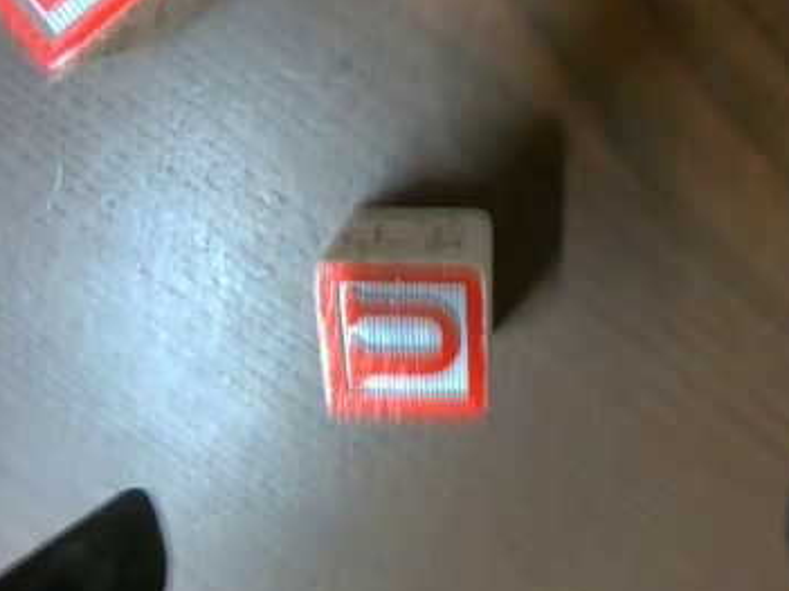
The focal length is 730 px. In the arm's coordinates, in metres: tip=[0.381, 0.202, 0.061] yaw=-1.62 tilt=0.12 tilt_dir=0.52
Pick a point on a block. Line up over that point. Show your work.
Block: pixel (403, 273)
Spot straight below the gripper: (468, 392)
Gap right in the image ~ -0.011 m
Gap up in the image ~ 0.023 m
Image right, in the arm's axes = (cos(yaw), sin(yaw)) = (cos(-1.62), sin(-1.62)) = (-0.049, -0.999)
Image up, in the arm's axes = (-sin(yaw), cos(yaw)) = (0.999, -0.049)
Move = gap right * image right + gap up * image up = -0.011 * (-0.049, -0.999) + 0.023 * (0.999, -0.049) = (0.024, 0.010) m
Goal = tip + move = (0.381, 0.202) + (0.024, 0.010) = (0.405, 0.212) m
Distance to move = sqrt(0.024**2 + 0.010**2) = 0.026 m
Lined up before the move (within 0.02 m)? 0.026 >= 0.02, so no
